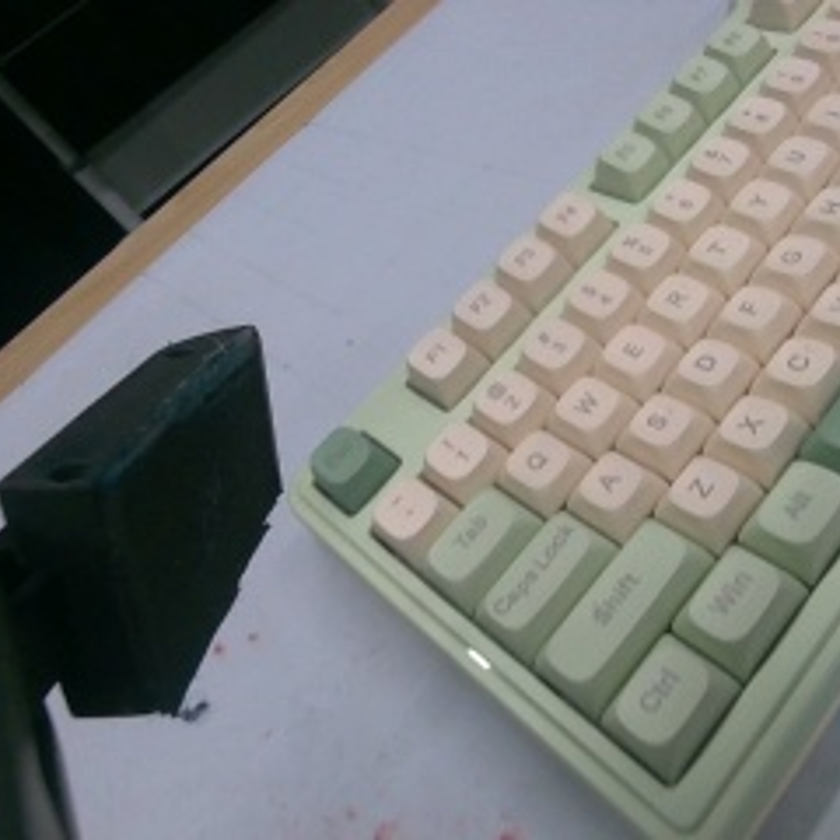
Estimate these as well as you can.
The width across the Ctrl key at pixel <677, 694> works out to 2 cm.
